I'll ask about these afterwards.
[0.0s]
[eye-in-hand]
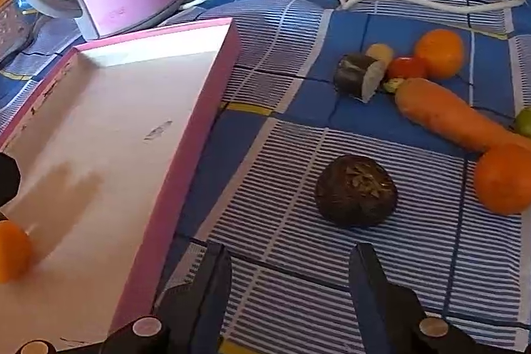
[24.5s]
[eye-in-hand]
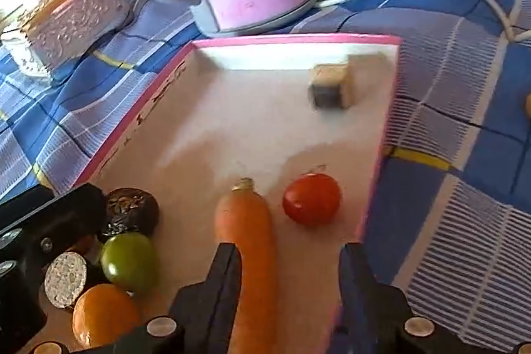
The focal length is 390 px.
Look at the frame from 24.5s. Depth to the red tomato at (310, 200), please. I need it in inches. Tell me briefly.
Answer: 7.6 inches.
